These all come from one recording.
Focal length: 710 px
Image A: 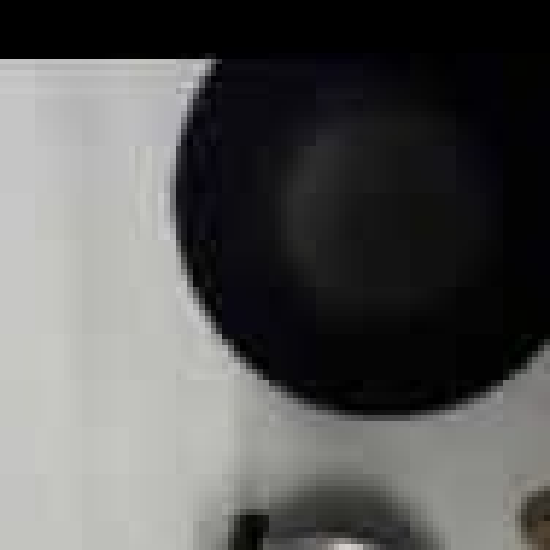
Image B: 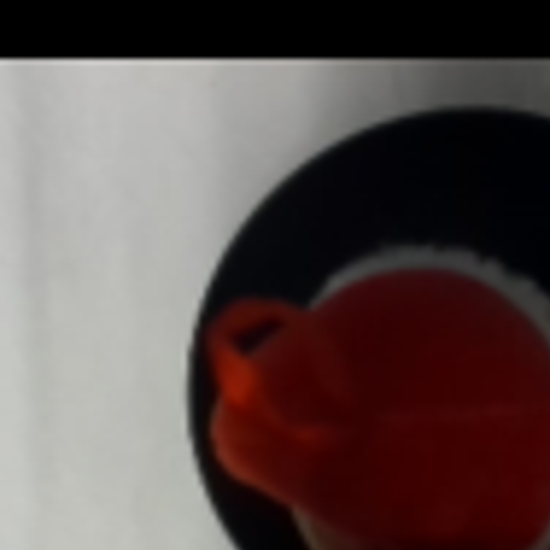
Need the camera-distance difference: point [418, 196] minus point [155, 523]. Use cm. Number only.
-4.1
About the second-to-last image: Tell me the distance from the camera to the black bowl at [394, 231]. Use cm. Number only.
35.7
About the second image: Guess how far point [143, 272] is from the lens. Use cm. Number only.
29.7
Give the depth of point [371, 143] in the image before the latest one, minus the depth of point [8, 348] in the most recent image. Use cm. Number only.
5.5
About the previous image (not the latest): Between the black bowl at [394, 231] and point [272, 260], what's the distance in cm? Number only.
6.2
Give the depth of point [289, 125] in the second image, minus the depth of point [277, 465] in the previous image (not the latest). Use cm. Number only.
-7.6
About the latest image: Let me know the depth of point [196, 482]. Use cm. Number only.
29.0
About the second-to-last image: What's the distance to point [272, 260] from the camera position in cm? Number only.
35.6
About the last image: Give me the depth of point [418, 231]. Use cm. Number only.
26.1
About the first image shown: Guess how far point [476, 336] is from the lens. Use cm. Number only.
32.7
